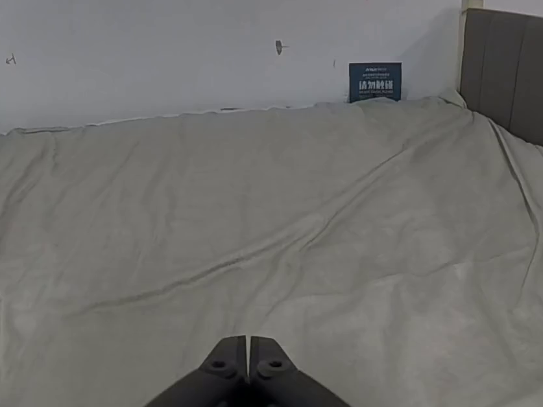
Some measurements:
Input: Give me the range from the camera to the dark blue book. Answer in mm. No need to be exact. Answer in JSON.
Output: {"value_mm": 1123}
